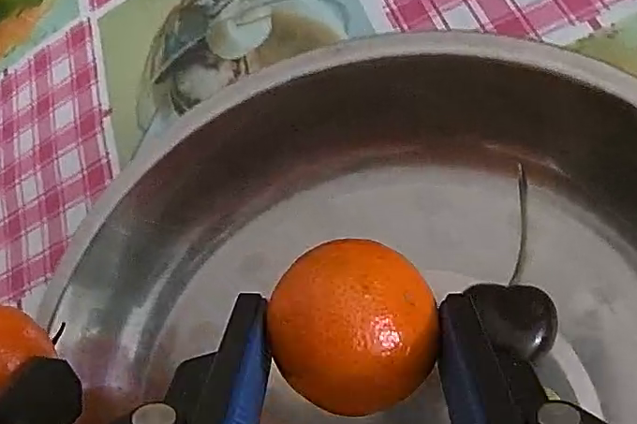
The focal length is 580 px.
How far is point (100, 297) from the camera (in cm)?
17.1
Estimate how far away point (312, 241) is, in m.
0.177
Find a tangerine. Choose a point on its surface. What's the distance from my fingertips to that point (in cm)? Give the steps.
Where the fingertips would meet: at (351, 321), depth ≈ 12.9 cm
Tangerine: at (352, 315), depth ≈ 10.4 cm
Forward = object depth − fingertip depth = 10.4 − 12.9 = -2.5 cm
Right of the fingertips ≈ 0.0 cm
Down from the fingertips ≈ -0.8 cm
Distance = √(forward² + right² + down²) = √((-2.5)² + 0.0² + (-0.8)²) = 2.6 cm
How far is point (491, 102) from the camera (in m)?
0.156
